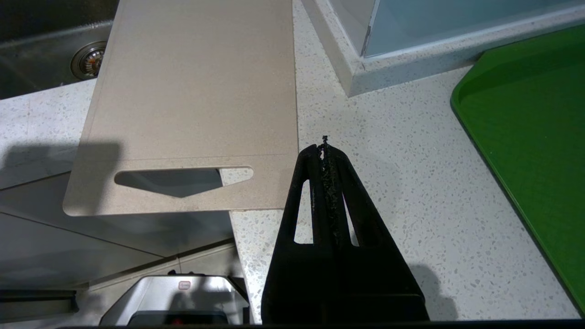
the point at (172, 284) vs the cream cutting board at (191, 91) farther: The point at (172, 284).
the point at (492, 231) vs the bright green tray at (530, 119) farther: The bright green tray at (530, 119).
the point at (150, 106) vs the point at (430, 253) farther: The point at (150, 106).
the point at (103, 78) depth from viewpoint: 14.8 inches.
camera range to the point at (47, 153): 13.5 inches.
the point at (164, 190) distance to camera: 13.1 inches.
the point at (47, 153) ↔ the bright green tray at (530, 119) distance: 22.4 inches.
